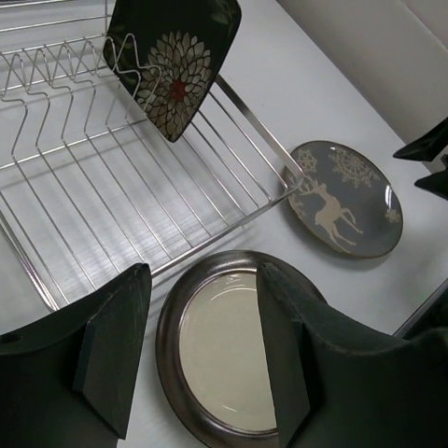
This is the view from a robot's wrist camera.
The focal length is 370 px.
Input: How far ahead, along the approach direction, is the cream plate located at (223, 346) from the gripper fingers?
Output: 2.8 inches.
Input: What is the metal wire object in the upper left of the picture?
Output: It is a dish drying rack.
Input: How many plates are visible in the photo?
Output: There are three plates visible.
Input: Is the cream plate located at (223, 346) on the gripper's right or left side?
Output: Right.
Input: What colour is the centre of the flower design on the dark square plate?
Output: Red
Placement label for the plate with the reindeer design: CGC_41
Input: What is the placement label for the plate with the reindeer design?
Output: CGC_41
